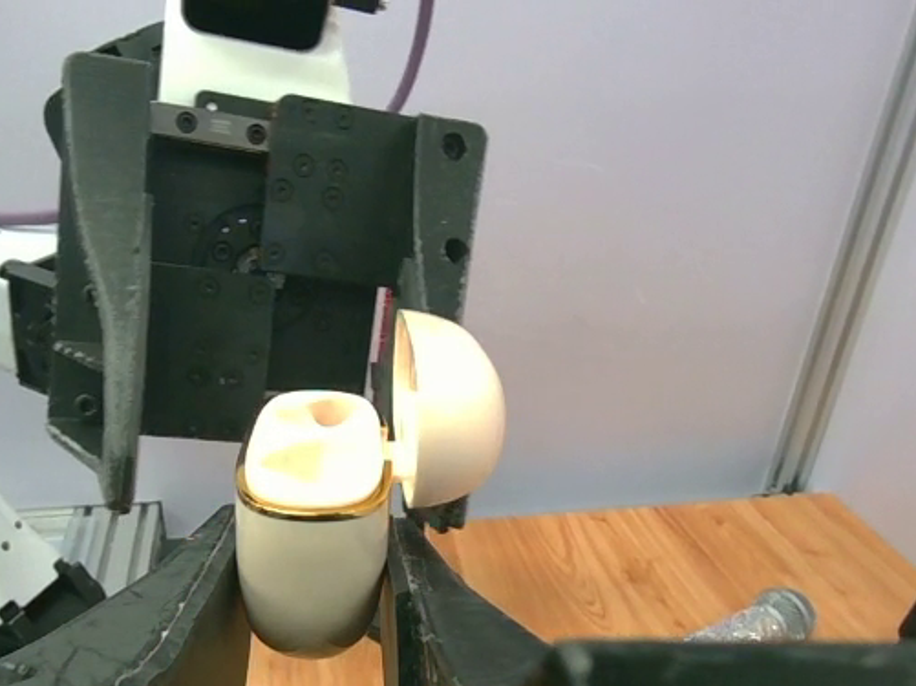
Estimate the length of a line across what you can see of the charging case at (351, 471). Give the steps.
True size ≈ 5.7 cm
Edge pixels: (246, 606), (465, 329)
Size in pixels = √((465 - 246)² + (606 - 329)²) = 353 px
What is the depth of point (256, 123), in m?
0.223
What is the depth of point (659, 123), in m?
0.713
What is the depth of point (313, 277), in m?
0.229
